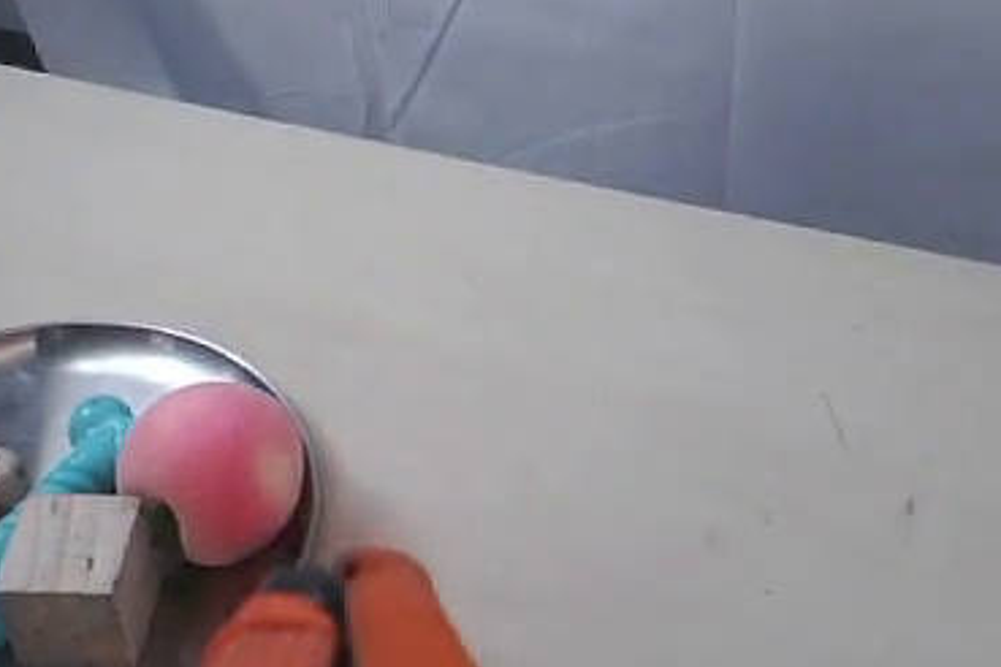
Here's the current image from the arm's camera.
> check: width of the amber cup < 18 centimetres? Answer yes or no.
There isn't an amber cup in this view.
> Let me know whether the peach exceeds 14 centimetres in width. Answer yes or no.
no
